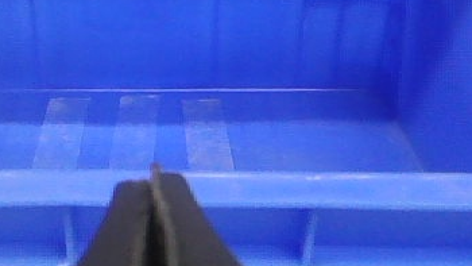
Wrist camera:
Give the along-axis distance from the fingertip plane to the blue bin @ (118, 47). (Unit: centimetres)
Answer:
36.0 cm.
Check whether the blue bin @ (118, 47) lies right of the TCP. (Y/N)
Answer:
N.
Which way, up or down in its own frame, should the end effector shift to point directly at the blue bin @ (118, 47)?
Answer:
Down.
